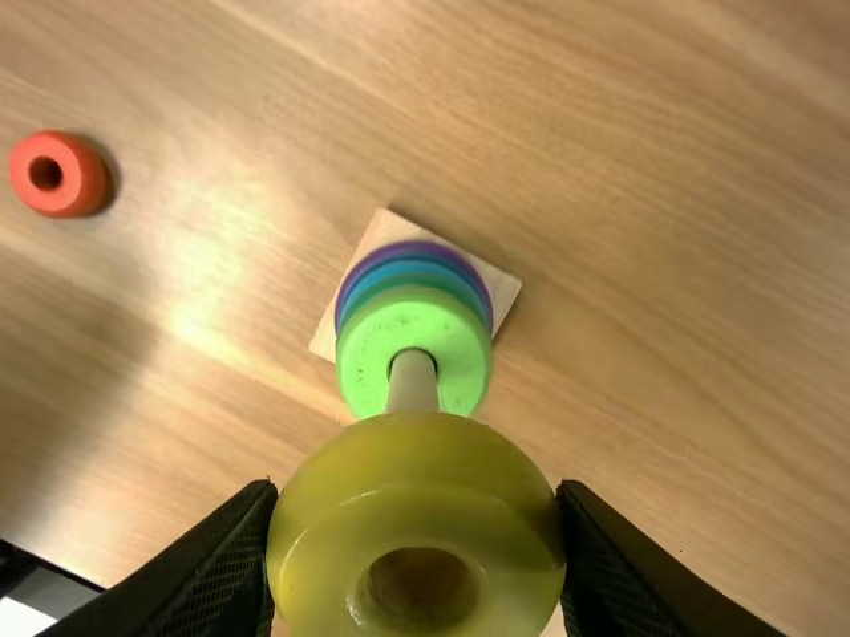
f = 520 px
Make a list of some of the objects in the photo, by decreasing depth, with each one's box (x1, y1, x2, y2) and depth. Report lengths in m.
red wooden ring: [9, 130, 109, 218]; 0.265 m
purple wooden ring: [335, 240, 493, 329]; 0.239 m

